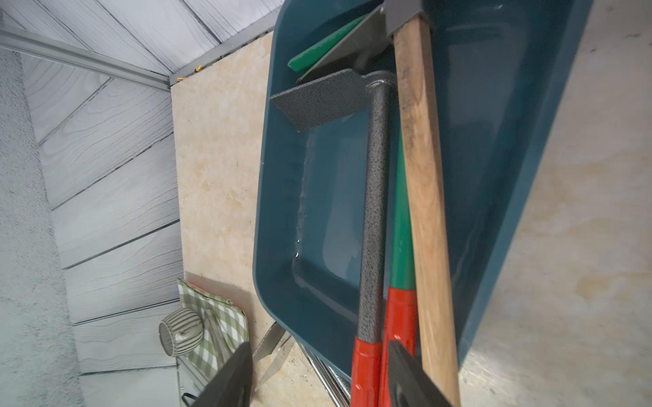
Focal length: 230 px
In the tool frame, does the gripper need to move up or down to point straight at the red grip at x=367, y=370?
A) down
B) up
A)
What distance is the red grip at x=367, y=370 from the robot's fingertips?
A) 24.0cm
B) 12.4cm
B)
